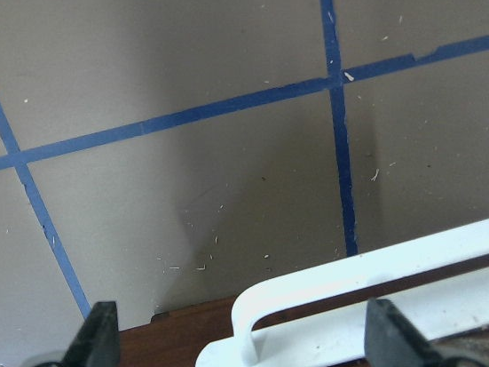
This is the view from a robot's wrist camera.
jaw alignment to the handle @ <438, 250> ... right: 0.085 m and up: 0.014 m
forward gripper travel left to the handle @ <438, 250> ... 0.024 m
